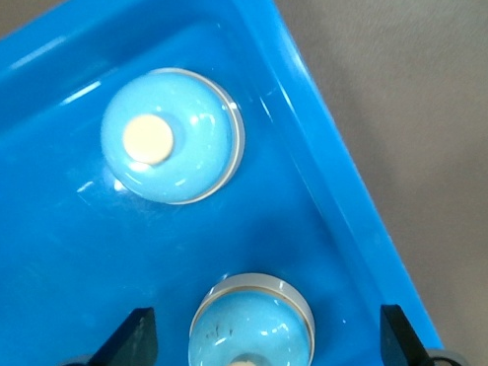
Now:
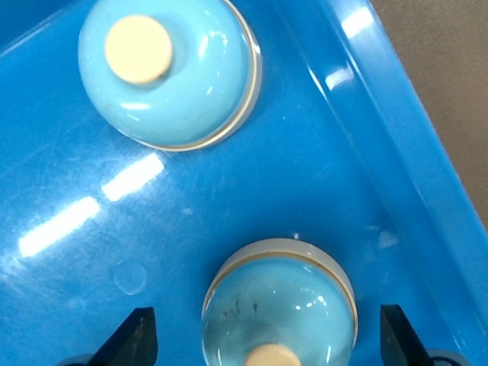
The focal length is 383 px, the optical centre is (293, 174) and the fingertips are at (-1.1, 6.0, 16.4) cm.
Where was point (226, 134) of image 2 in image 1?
[214, 191]
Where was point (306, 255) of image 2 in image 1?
[274, 289]
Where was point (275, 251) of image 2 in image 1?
[250, 285]
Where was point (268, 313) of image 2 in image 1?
[240, 337]
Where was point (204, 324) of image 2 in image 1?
[191, 342]
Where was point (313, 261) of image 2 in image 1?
[279, 295]
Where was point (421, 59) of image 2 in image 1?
[356, 125]
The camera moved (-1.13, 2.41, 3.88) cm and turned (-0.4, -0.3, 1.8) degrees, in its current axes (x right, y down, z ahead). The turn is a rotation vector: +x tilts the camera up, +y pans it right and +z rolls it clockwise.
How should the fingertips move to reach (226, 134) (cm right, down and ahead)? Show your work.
In image 1: (214, 191)
Lens distortion: small
With the camera's turn undone = (214, 191) rotated by (0.4, 0.3, -1.8) degrees = (217, 191)
Disparity in y = 191 - 134 = 57 px
Pixels from centre = 191 - 174 = 17 px
Depth = (focal length × move down - pixels from centre × move ahead) / disparity = (383 × 2.41 - 17 × 3.88) / 57 = (923.03 - 65.96) / 57 = 857.07 / 57 = 15.0 cm
Right of the camera = (x - centre x) × depth / focal length = (226 - 293) × 15.0 / 383 = -2.6 cm
Down from the camera = (y - centre y) × depth / focal length = (134 - 174) × 15.0 / 383 = -1.6 cm
Offset = (right, down, depth) - fingertips = (-2.6, -1.6, 15.0) - (-1.1, 6.0, 16.4) = (-1.5, -7.6, -1.4) cm
Is that point where the fingertips would close? no
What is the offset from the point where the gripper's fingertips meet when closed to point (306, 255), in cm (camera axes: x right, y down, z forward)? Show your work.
In image 1: (274, 289)
Lens distortion: small
With the camera's turn undone = (274, 289) rotated by (0.4, 0.3, -1.8) degrees = (280, 287)
Disparity in y = 287 - 255 = 32 px
Pixels from centre = 287 - 174 = 113 px
Depth = (focal length × move down - pixels from centre × move ahead) / disparity = (383 × 2.41 - 113 × 3.88) / 32 = (923.03 - 438.44) / 32 = 484.59 / 32 = 15.1 cm
Right of the camera = (x - centre x) × depth / focal length = (306 - 293) × 15.1 / 383 = 0.5 cm
Down from the camera = (y - centre y) × depth / focal length = (255 - 174) × 15.1 / 383 = 3.2 cm
Offset = (right, down, depth) - fingertips = (0.5, 3.2, 15.1) - (-1.1, 6.0, 16.4) = (1.6, -2.8, -1.3) cm
Is that point where the fingertips would close? no
